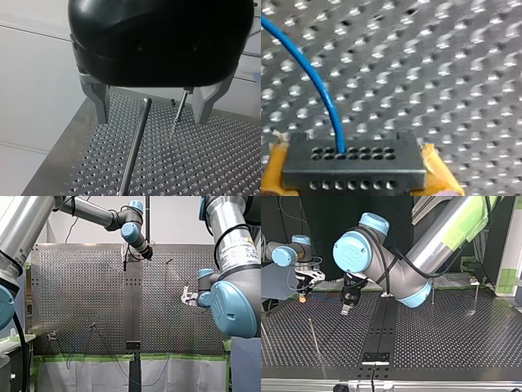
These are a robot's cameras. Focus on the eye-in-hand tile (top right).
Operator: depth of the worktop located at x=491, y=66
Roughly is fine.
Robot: 26 centimeters.
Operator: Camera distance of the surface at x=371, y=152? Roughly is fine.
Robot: 12 centimeters.
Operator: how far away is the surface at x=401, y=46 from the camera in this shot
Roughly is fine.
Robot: 25 centimeters.
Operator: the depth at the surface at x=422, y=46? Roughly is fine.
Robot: 25 centimeters.
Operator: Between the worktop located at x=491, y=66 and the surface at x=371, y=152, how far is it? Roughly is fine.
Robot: 16 centimeters.
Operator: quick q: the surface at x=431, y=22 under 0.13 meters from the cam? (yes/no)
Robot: No.
